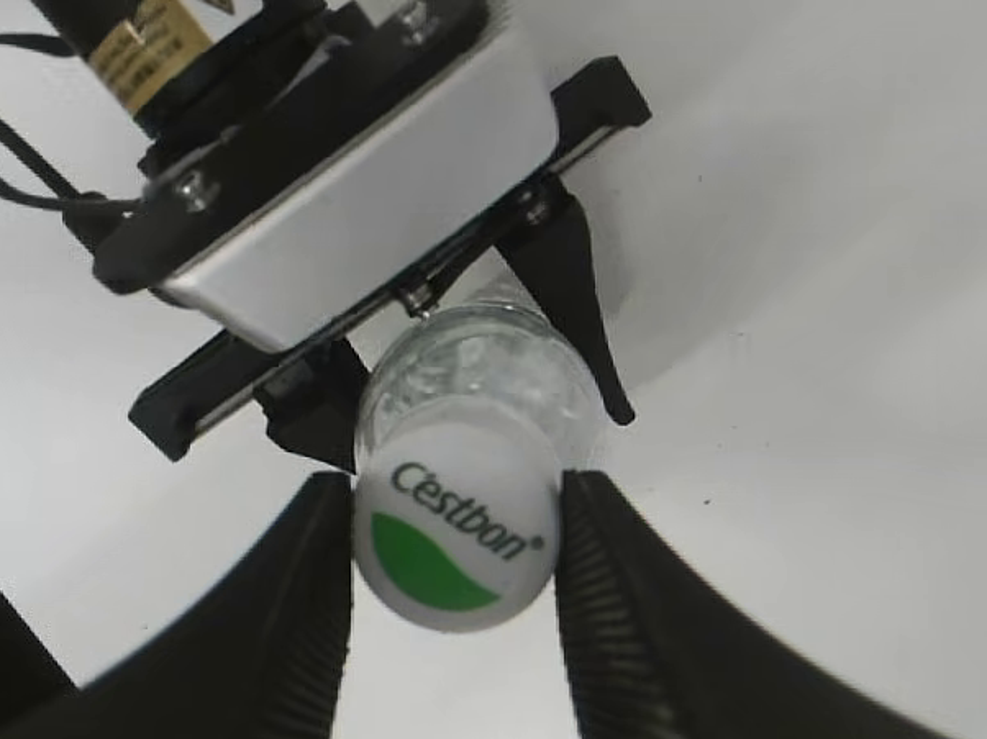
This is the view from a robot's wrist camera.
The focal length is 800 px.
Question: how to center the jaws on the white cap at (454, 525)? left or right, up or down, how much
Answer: 0.1cm left, 0.9cm up

